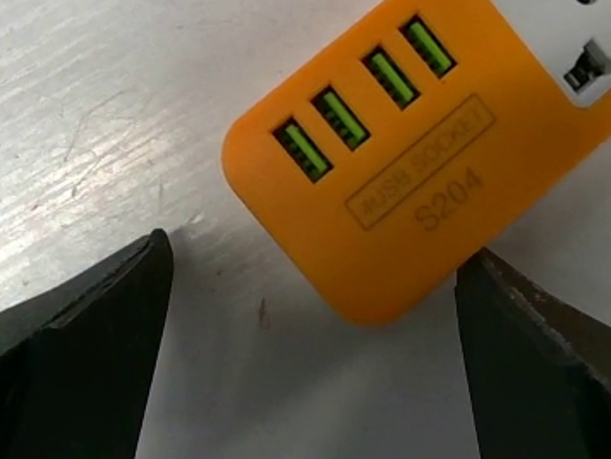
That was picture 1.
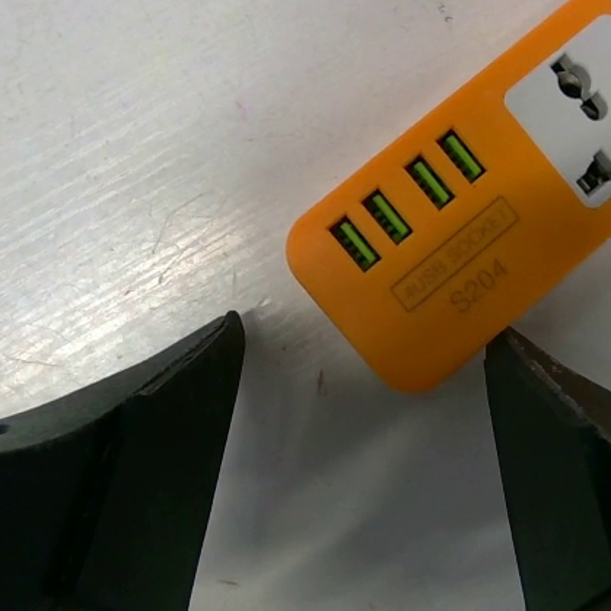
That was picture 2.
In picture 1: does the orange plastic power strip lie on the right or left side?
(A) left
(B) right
B
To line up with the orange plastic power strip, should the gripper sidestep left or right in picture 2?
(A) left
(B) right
B
